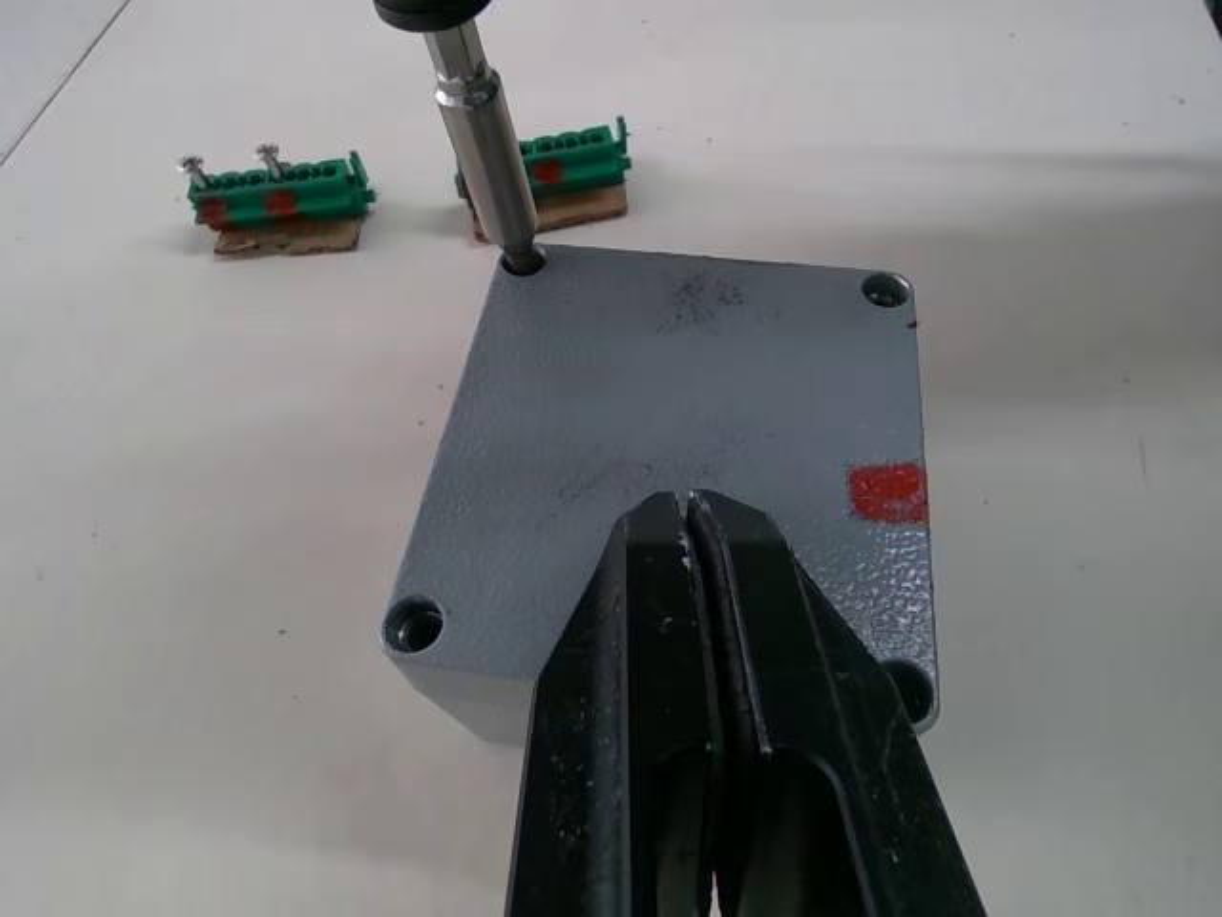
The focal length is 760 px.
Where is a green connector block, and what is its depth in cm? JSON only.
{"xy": [329, 190], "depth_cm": 20.4}
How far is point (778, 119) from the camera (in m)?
0.229
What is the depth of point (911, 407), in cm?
11.4
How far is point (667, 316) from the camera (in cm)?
12.5
